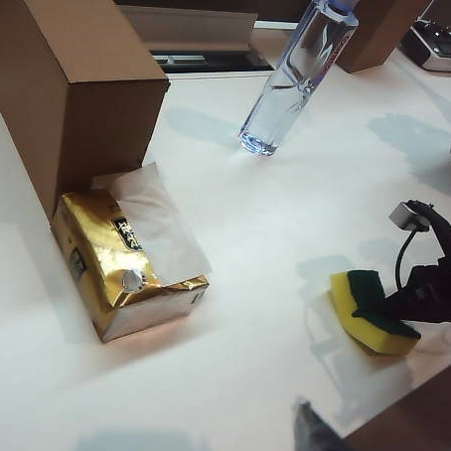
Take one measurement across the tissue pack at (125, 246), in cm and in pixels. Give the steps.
Actual size ≈ 14.1 cm
Opposite edges: (100, 190), (159, 323)
Size in pixels = √((159 − 100)² + (323 − 190)²) = 145 px
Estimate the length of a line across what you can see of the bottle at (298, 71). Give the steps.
Actual size ≈ 5.7 cm
Opposite edges: (279, 60), (317, 83)
Size in pixels = √((317 − 279)² + (83 − 60)²) = 44 px
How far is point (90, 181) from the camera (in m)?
0.439
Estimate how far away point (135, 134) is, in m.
0.416
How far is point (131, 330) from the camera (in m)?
0.417
